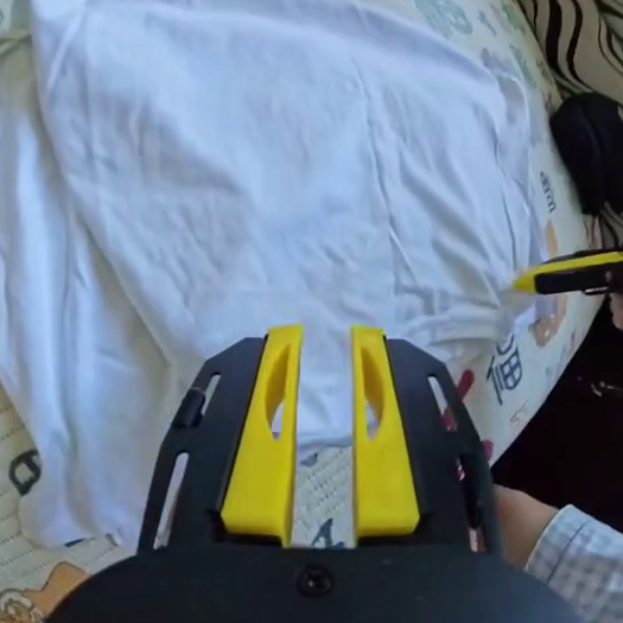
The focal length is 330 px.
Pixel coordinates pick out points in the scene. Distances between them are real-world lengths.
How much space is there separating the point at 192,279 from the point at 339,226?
11.6 cm

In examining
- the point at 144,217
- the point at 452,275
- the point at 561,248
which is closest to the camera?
the point at 144,217

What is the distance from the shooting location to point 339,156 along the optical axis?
24.6cm

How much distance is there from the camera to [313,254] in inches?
9.19

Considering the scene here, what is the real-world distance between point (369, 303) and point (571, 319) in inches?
21.15

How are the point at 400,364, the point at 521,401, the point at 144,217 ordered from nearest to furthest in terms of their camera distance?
the point at 400,364
the point at 144,217
the point at 521,401

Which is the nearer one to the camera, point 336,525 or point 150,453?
point 150,453

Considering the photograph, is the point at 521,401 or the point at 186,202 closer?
the point at 186,202

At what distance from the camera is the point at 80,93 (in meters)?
0.15

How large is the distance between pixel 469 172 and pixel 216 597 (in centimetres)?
40.4

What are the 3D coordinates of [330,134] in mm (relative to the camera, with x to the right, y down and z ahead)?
(14, -139, 242)

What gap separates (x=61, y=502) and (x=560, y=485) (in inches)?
34.26

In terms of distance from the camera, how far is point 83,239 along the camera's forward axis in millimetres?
162

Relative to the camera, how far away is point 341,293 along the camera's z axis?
24.8cm

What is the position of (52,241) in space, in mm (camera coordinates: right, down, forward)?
(-146, -40, 154)

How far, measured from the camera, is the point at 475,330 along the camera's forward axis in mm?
336

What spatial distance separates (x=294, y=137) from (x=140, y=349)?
179 millimetres

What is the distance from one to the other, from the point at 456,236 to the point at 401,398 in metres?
0.28

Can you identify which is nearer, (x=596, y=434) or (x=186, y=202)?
(x=186, y=202)

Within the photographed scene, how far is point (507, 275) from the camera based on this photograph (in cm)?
37.3

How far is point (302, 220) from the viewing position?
228 mm

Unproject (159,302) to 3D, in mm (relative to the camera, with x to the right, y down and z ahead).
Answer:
(-86, -6, 178)

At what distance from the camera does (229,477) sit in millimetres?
69
